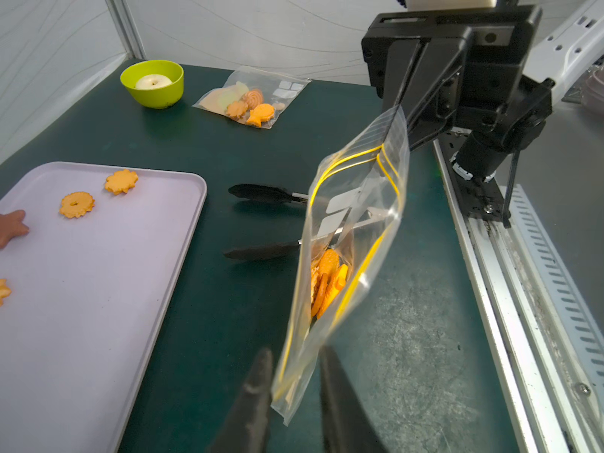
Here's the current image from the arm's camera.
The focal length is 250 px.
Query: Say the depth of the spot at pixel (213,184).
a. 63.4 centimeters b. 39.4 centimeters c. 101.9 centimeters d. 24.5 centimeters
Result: b
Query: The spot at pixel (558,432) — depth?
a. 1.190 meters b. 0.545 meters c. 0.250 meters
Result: c
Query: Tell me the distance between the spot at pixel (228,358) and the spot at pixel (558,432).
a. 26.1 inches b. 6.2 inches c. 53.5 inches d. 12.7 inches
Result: d
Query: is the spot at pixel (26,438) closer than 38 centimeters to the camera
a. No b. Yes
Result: b
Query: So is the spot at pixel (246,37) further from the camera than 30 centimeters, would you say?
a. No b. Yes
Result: b
